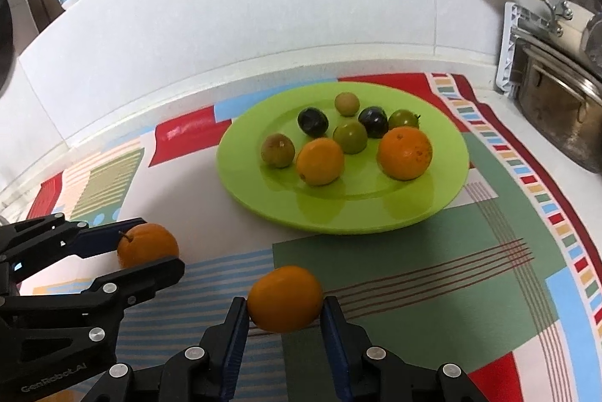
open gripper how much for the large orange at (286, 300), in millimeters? It's about 33 mm across.
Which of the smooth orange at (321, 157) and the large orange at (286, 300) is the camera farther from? Looks like the smooth orange.
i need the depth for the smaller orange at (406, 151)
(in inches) It's 6.1 in away.
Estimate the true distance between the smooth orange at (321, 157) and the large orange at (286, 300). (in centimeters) They're about 10.8 cm apart.
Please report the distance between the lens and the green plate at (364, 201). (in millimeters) It's roughly 166 mm from the lens.
